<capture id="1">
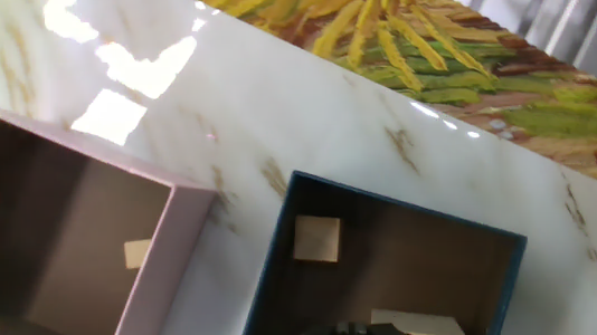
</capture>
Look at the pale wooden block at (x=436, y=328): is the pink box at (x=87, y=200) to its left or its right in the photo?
left
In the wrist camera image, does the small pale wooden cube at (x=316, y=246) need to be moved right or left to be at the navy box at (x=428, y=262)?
right
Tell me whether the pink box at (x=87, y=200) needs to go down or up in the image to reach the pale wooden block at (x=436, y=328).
down
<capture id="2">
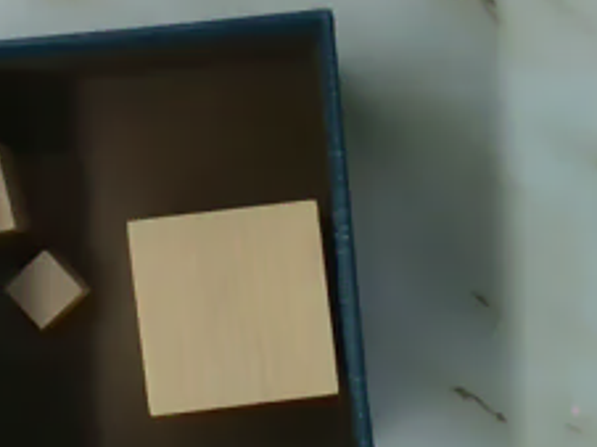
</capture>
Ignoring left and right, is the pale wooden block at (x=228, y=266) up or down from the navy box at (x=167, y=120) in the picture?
down
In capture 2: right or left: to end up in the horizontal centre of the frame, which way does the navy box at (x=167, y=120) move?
right
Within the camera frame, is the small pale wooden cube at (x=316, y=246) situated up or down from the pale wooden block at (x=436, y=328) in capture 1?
up
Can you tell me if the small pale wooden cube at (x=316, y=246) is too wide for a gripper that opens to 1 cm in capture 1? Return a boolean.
true
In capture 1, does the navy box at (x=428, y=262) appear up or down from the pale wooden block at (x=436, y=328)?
up
